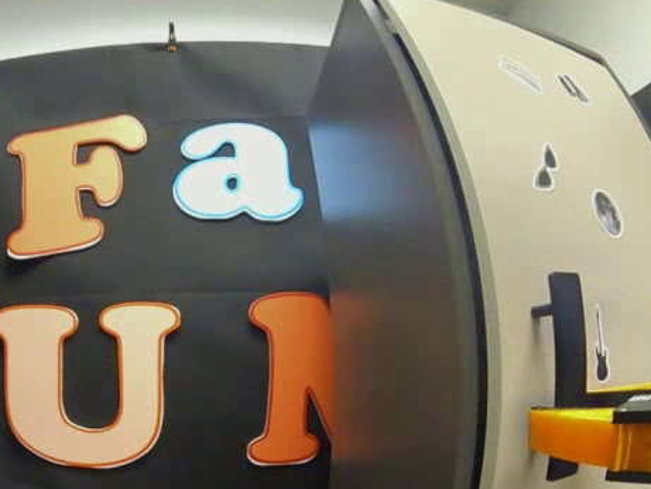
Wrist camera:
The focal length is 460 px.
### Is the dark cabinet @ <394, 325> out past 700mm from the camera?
No.

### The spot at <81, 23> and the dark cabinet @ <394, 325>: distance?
1243mm.

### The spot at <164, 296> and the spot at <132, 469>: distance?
323mm.

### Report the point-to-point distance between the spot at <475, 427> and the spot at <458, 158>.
221mm.

